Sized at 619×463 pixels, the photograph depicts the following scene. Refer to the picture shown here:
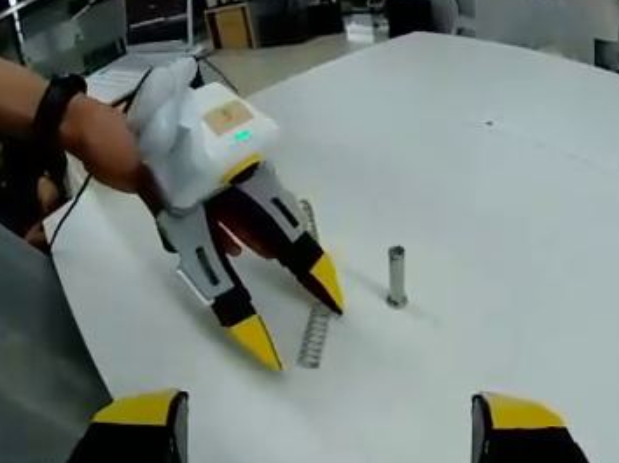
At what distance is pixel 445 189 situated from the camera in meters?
0.397

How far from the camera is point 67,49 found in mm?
4508

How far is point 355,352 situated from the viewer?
0.265 metres

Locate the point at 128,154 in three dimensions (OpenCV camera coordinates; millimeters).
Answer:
(-124, -53, 229)

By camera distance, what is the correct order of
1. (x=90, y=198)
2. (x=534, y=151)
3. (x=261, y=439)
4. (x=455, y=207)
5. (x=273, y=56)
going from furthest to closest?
(x=273, y=56)
(x=90, y=198)
(x=534, y=151)
(x=455, y=207)
(x=261, y=439)

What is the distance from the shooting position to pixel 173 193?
198 mm

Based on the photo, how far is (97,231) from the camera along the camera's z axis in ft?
1.515

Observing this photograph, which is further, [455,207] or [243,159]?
[455,207]

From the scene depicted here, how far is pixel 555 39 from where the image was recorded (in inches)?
37.21

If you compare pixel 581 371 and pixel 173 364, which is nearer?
pixel 581 371

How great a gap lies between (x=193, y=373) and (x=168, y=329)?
0.057 m

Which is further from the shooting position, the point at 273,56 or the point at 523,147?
the point at 273,56

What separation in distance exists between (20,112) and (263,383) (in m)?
0.293

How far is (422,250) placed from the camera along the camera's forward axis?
0.331 meters

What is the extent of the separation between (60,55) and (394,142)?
6.372m

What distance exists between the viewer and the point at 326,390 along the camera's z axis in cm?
24.5

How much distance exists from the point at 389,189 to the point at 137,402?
0.366m

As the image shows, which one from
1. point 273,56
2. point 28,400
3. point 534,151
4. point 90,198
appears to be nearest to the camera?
point 28,400

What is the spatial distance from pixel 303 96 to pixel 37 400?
2.177 ft

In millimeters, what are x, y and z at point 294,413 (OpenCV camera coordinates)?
(-11, 126, 235)

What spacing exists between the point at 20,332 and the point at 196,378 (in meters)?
0.227

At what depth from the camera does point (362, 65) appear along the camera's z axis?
822mm

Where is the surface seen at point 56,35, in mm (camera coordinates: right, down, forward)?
(-4111, -3176, 4336)
